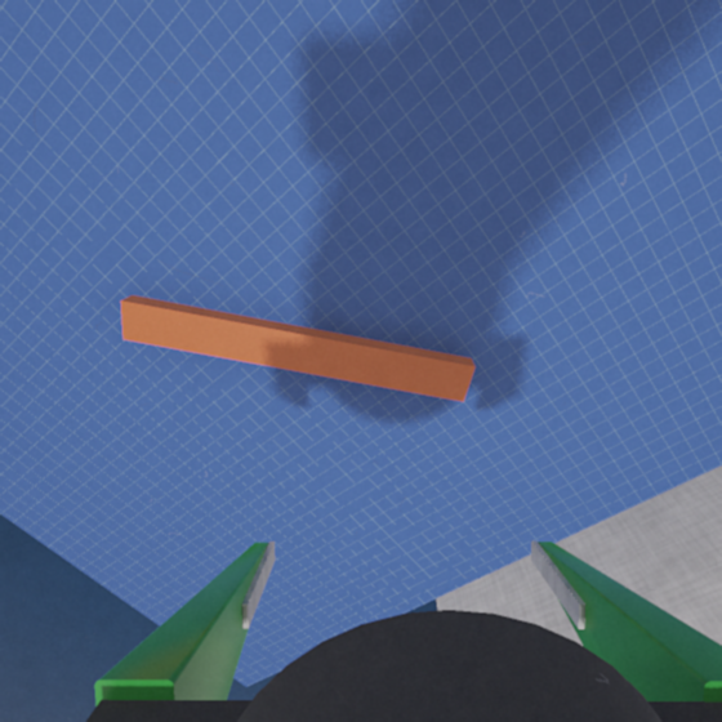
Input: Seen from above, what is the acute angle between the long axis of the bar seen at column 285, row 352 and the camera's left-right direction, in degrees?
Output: 10 degrees
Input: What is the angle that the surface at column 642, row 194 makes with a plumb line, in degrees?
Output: 90 degrees
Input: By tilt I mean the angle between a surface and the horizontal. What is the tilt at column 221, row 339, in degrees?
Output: 0 degrees
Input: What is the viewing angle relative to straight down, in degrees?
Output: 25 degrees
